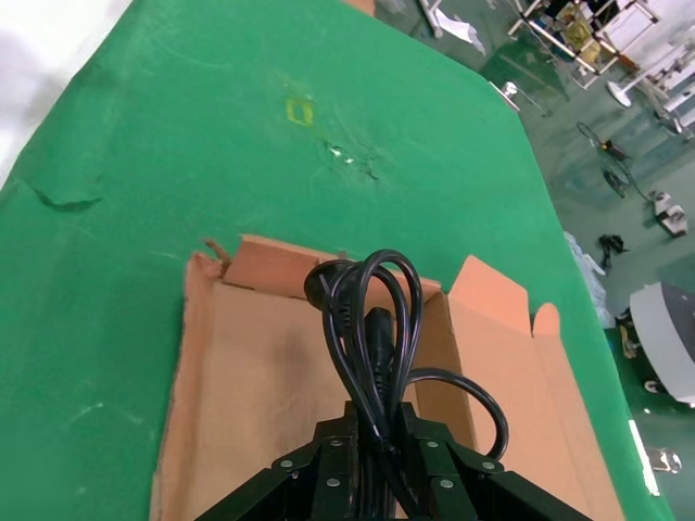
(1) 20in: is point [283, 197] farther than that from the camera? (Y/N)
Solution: N
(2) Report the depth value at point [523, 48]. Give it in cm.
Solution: ~398.9cm
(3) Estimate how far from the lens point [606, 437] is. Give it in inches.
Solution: ~17.8in
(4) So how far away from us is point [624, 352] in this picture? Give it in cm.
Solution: ~204.7cm
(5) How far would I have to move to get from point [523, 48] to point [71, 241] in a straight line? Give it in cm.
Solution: ~460.2cm
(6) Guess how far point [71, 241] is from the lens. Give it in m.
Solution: ~0.281m
